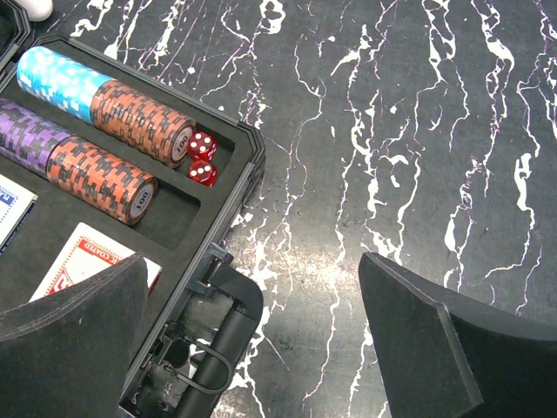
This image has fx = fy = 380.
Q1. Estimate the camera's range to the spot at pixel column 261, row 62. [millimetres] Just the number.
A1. 354

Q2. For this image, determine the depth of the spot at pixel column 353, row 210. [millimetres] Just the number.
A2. 324

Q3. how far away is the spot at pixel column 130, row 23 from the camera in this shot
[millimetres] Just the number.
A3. 360

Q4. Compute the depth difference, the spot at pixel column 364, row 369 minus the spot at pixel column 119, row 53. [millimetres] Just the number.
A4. -57

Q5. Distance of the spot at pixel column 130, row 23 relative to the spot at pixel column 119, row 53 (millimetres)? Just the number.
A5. 34

